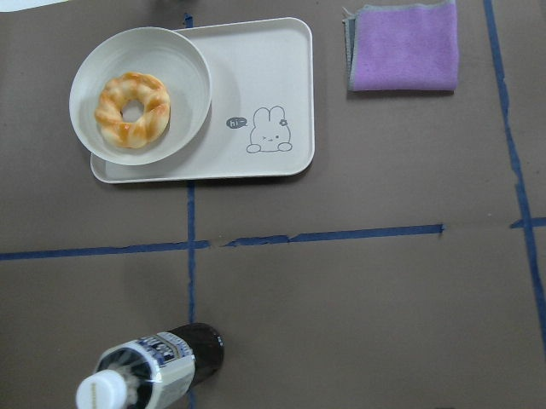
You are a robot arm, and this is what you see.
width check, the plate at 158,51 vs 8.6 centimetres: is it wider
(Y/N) Y.
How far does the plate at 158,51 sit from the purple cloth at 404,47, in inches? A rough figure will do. Best guess: 13 inches.
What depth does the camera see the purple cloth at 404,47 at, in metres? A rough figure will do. Around 0.49 metres.
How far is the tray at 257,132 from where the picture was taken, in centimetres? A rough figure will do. About 52 centimetres.
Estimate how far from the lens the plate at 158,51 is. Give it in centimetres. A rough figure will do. About 56 centimetres from the camera.
